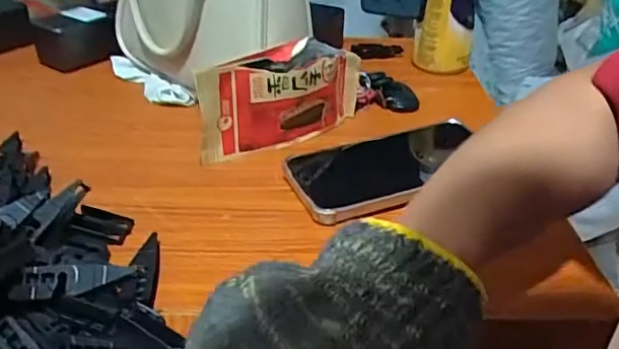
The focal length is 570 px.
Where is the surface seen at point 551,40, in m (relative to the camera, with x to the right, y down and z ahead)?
(0.866, -0.481, 2.030)

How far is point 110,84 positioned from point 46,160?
16.4cm

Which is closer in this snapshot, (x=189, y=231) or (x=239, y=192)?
(x=189, y=231)

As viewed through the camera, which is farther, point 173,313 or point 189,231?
point 189,231

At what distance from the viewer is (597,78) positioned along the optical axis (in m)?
0.293

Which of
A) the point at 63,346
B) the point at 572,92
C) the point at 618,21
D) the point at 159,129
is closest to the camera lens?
the point at 63,346

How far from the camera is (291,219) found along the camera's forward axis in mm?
408

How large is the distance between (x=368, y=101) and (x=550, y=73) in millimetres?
1695

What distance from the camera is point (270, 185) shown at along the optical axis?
44.5 cm

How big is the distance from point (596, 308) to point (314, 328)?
0.243m

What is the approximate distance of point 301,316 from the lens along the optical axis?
0.176m

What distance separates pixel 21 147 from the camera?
47.5cm

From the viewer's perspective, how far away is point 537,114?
284 mm

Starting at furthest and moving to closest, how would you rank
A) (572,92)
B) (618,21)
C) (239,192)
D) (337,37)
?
(618,21), (337,37), (239,192), (572,92)

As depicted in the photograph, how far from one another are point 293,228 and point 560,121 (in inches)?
7.55

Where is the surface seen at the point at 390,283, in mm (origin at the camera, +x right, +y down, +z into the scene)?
(26, 35, 180)

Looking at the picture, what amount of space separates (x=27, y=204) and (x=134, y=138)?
160 millimetres

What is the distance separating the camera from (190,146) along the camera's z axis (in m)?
0.494

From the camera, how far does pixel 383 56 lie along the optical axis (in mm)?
681

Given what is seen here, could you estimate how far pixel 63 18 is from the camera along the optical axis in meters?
0.632

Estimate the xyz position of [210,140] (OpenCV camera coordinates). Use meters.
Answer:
(-0.081, -0.028, 0.464)

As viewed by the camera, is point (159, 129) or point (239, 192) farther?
point (159, 129)

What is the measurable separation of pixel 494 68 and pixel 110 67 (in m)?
1.483
